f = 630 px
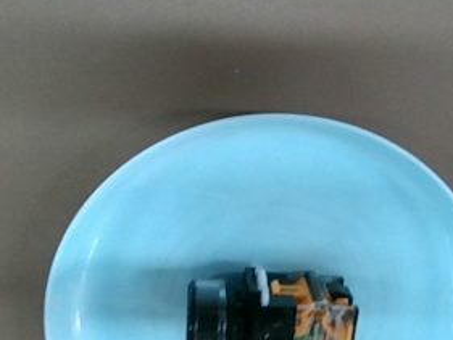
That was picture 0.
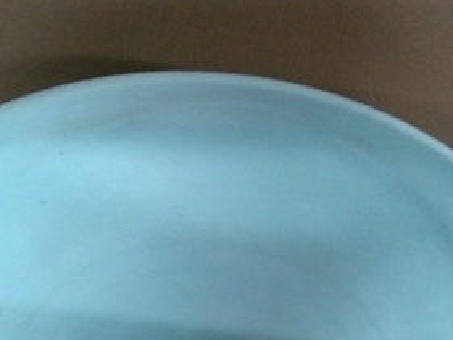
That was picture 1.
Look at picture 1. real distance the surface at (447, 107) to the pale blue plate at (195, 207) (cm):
6
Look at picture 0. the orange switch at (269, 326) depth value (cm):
24
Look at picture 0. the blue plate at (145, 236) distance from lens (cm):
26
